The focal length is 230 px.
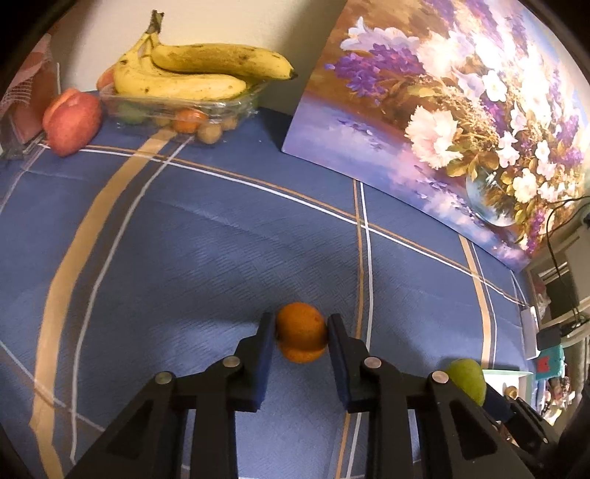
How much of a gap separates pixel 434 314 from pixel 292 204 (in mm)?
175

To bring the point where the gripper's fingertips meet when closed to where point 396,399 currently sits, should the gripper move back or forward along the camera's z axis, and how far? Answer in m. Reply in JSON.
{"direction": "back", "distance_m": 0.075}

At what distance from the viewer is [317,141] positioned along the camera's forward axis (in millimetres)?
215

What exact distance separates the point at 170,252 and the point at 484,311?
14.26 inches

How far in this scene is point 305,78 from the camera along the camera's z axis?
227 mm

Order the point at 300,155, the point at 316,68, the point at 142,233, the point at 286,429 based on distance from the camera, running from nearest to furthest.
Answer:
1. the point at 286,429
2. the point at 142,233
3. the point at 316,68
4. the point at 300,155

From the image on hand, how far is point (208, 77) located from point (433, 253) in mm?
309

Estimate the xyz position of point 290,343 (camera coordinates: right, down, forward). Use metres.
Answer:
(-0.005, 0.046, 0.117)

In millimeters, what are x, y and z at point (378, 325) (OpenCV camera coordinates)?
(64, 53, 167)

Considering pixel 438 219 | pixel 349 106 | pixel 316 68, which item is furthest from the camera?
pixel 438 219

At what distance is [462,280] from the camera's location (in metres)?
0.236

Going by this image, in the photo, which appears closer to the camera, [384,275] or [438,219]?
[384,275]

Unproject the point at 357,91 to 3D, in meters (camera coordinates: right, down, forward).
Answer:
(0.057, -0.162, 0.170)

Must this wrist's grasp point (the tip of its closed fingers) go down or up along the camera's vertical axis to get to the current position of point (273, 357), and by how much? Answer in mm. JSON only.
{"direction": "down", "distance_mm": 28}

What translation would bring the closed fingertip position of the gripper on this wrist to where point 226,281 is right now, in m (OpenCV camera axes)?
(-0.047, -0.020, 0.014)

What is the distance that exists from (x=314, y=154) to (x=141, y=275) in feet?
0.664

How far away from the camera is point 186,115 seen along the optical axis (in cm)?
17.0

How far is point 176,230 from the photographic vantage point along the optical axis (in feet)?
0.480

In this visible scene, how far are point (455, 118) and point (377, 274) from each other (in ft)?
0.656

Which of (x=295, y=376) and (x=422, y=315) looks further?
(x=422, y=315)

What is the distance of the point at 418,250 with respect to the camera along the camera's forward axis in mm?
226

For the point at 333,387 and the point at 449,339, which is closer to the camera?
the point at 333,387

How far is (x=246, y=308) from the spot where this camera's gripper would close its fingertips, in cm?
3.5

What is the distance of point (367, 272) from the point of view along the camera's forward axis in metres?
0.186

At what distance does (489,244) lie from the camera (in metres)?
0.298

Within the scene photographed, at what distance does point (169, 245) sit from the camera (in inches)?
5.51

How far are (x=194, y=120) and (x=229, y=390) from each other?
8.89 inches
